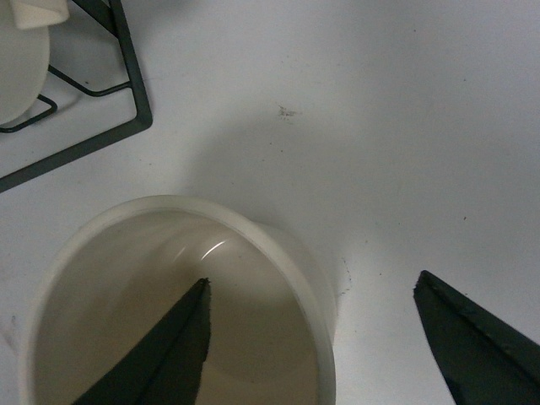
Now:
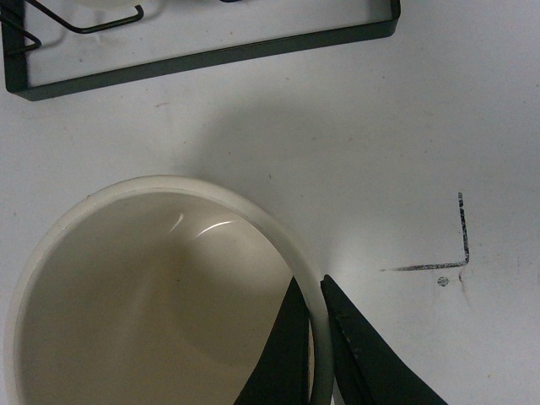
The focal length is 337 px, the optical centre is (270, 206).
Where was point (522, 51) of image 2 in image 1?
[253, 117]
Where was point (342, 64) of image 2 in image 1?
[117, 160]
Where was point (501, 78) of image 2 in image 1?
[241, 143]
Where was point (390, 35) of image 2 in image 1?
[149, 126]
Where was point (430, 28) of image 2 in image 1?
[180, 113]
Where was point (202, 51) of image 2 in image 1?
[11, 172]
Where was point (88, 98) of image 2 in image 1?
out of view
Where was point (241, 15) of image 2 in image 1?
[35, 136]
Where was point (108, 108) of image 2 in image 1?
out of view
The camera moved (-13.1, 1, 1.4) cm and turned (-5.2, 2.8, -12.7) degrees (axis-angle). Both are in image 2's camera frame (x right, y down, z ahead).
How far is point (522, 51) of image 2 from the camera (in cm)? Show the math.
In image 1: (253, 117)
Lens distortion: small
With the camera's turn undone = (253, 117) rotated by (5.2, -2.8, 12.7) degrees = (260, 80)
Disparity in x = 260 - 522 = -262 px
Pixels from centre = 260 - 270 = -10 px
Depth = (focal length * move right - pixels from centre * move ahead) / disparity = (337 * (-13.1) - (-10) * 1.4) / (-262) = (-4414.7 - (-14)) / (-262) = -4400.7 / (-262) = 16.8 cm
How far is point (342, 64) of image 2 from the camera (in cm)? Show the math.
In image 1: (117, 160)
Lens distortion: small
With the camera's turn undone = (117, 160) rotated by (5.2, -2.8, 12.7) degrees = (111, 91)
Disparity in x = 111 - 342 = -231 px
Pixels from centre = 111 - 270 = -159 px
Depth = (focal length * move right - pixels from centre * move ahead) / disparity = (337 * (-13.1) - (-159) * 1.4) / (-231) = (-4414.7 - (-222.6)) / (-231) = -4192.1 / (-231) = 18.1 cm
